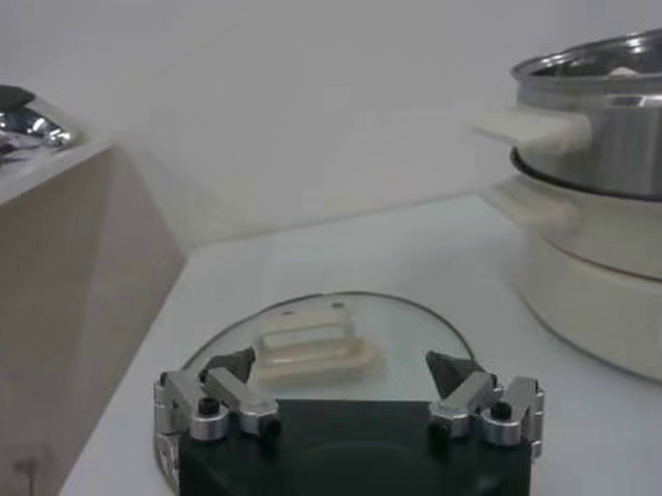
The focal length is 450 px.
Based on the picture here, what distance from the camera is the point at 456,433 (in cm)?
14.5

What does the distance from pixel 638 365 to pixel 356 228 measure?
16.47 inches

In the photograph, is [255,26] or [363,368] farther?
[255,26]

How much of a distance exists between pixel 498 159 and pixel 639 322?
1.436 ft

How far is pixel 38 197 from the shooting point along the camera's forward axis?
0.702 m

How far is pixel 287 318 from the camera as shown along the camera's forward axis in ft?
1.243

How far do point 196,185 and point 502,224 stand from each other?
46.3 cm

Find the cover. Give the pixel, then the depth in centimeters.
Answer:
(312, 351), 37.8 centimeters

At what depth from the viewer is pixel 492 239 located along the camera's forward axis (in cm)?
56.9

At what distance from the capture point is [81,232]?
730mm

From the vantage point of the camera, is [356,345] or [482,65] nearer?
[356,345]

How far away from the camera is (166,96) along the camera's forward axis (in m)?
0.647

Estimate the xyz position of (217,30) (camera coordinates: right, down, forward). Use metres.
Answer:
(-0.157, -0.302, 0.612)

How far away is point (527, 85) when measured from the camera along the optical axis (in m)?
0.328

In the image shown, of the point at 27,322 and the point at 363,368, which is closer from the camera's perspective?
the point at 363,368

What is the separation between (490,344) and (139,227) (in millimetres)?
580

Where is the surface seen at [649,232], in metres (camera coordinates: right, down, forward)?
(0.200, -0.010, 0.278)

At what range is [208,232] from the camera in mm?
737
